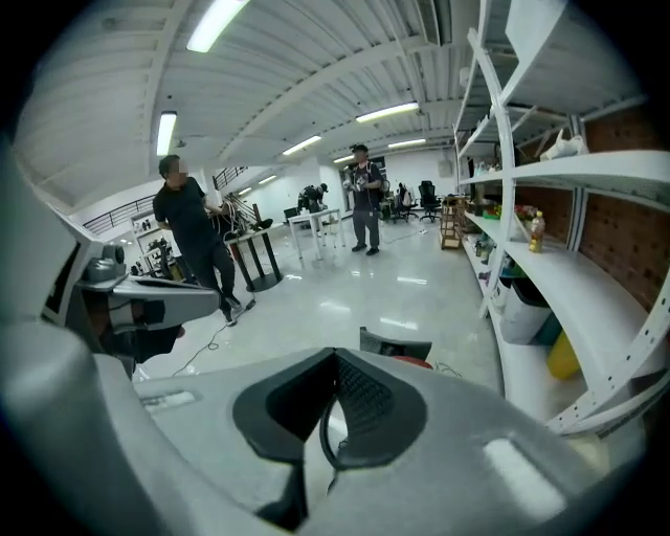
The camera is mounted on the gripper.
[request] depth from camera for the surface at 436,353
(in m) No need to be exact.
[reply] ~0.8 m
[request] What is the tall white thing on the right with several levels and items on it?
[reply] It's a shelving unit.
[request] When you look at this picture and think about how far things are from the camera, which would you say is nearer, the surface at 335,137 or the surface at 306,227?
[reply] the surface at 335,137
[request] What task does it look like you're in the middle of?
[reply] No clear task is under way; I seem to be near some white shelves in a large room while two people stand nearby.
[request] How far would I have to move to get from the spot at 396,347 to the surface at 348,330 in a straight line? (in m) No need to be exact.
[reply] ~0.7 m
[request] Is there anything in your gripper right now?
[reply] No, my gripper doesn't seem to be holding anything.
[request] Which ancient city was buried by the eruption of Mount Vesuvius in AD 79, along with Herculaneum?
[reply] Pompeii
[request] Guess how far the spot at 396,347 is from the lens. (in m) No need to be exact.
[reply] ~0.5 m
